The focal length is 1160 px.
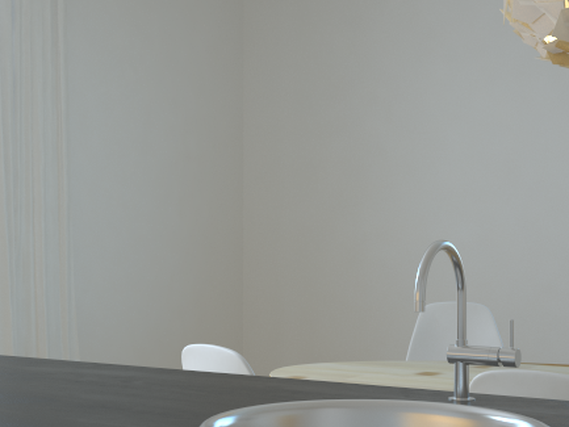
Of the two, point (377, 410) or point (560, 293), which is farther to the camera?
point (560, 293)

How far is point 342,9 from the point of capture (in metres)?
5.57

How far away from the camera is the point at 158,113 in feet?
17.1

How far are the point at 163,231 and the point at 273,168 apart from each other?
76 centimetres

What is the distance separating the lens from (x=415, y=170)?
17.6 ft

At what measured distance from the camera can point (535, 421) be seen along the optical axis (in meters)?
1.37

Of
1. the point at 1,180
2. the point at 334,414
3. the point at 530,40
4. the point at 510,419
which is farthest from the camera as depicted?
the point at 1,180

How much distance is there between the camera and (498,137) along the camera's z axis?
5165 mm

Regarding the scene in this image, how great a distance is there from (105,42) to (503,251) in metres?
1.96

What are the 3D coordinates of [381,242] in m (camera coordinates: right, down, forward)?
(0.45, 0.13, 5.45)

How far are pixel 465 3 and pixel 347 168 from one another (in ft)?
3.09

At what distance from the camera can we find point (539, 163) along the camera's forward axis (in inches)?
200

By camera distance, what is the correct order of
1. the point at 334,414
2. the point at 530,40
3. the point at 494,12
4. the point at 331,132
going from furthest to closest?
1. the point at 331,132
2. the point at 494,12
3. the point at 530,40
4. the point at 334,414

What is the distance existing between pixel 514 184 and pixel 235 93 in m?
1.49

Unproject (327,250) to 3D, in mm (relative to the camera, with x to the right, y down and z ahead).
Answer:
(208, 176, 5591)

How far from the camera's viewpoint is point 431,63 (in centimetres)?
533

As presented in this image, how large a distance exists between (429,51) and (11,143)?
80.4 inches

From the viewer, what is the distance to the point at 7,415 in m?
1.42

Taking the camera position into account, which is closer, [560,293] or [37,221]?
[37,221]

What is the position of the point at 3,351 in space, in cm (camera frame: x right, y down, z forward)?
(-102, 50, 419)

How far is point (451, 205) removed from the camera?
208 inches

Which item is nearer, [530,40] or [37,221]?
[530,40]

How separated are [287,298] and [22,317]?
5.51 ft
